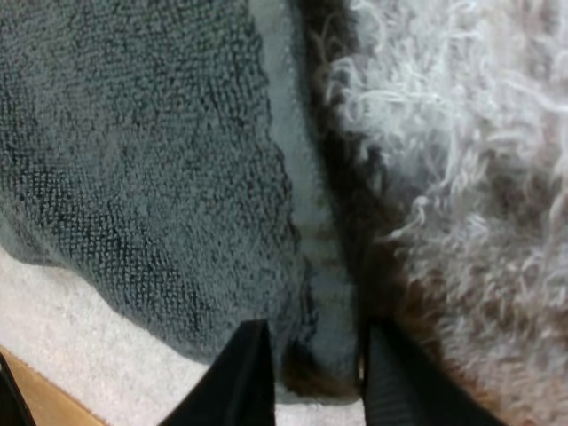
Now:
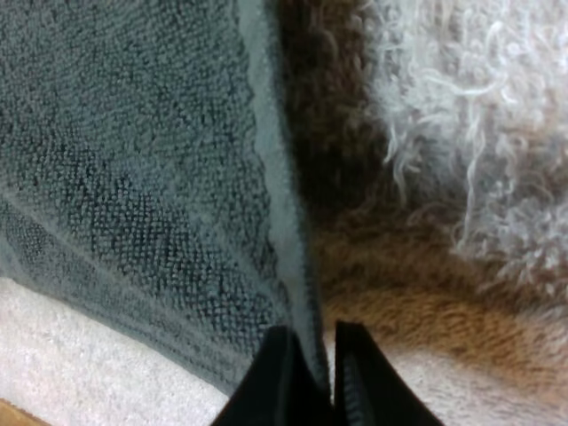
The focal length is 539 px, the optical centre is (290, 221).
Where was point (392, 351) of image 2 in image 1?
hidden
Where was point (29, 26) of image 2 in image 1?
out of view
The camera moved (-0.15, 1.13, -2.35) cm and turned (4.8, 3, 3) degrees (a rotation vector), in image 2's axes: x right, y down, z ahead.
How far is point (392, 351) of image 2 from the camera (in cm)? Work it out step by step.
In image 1: hidden, so can't triangulate
Depth by eye ≈ 13.4 cm
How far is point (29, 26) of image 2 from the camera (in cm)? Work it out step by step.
In image 1: out of view, so can't triangulate
Depth by eye ≈ 15.2 cm
